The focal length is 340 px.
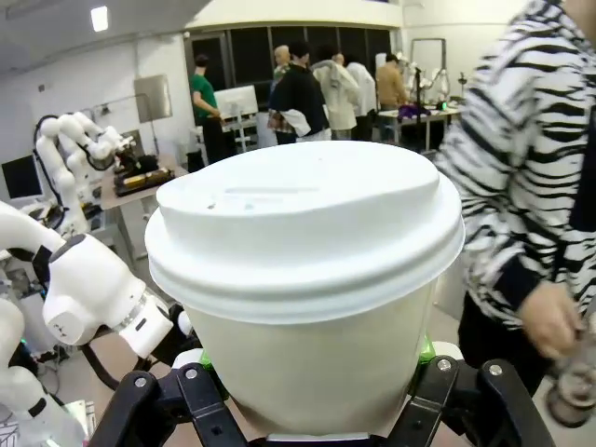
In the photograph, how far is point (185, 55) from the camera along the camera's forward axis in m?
5.545

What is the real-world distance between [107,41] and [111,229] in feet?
16.195

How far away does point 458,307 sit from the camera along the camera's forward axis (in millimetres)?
2016

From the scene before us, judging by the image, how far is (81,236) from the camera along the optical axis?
1.335 ft

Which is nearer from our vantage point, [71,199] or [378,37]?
[71,199]

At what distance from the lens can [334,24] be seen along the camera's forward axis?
21.653ft

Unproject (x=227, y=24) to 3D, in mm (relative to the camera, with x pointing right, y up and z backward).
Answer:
(-1341, 3944, -5570)

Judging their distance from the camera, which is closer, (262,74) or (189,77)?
(189,77)

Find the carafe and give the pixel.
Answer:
[570, 396]

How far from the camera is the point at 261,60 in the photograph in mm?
6272

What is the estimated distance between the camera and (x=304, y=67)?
9.396 ft

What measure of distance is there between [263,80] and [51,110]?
13.713ft

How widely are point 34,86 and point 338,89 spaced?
524.4 centimetres

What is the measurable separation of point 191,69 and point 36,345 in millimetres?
5518

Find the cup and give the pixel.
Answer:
(307, 279)

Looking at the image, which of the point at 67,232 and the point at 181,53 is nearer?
the point at 67,232

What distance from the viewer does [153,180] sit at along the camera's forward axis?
78.10 inches

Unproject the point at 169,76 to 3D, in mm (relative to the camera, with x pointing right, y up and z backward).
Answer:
(-2391, 2862, -5551)

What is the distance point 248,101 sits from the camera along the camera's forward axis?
4868 millimetres
